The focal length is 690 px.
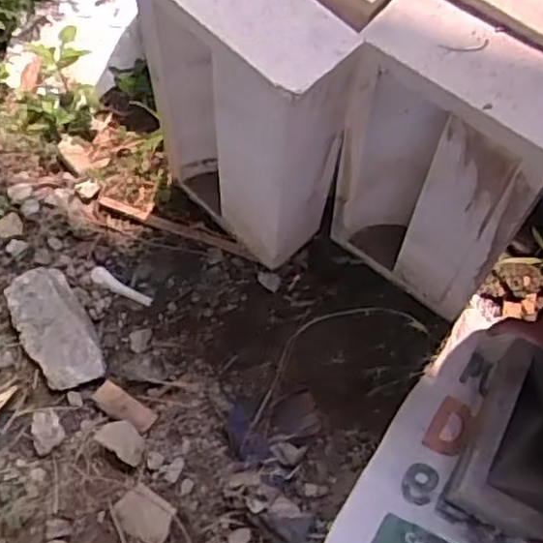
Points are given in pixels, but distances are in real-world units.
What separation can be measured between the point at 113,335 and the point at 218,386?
0.152m

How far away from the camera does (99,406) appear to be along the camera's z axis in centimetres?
86.5

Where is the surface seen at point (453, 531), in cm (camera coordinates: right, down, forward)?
(21.1, 30.1, 79.8)

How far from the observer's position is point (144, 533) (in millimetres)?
827

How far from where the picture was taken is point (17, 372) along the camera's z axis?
34.36 inches

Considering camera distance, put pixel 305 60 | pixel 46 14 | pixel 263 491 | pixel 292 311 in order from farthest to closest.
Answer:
pixel 46 14 → pixel 292 311 → pixel 263 491 → pixel 305 60

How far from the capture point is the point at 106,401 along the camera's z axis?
0.866 metres

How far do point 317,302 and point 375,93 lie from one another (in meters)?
0.339

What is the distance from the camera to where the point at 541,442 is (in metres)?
0.780

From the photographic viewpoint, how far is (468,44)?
1.893 ft

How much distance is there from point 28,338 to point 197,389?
21.8cm

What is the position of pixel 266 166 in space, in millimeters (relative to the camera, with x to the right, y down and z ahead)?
(-5, -101, 662)

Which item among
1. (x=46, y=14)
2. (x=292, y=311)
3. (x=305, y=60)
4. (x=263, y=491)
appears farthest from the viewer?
(x=46, y=14)

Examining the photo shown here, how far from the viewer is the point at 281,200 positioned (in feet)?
2.374

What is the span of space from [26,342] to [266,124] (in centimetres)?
45.8

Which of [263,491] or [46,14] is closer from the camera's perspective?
[263,491]

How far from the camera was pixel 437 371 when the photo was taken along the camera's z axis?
854 mm

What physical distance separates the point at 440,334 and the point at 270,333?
22.1 cm

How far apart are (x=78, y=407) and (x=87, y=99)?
41.5 cm

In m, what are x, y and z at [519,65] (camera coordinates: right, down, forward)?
(0.210, -0.174, 0.566)

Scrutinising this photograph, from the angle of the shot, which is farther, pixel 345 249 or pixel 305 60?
pixel 345 249

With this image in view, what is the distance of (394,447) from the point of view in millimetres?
833
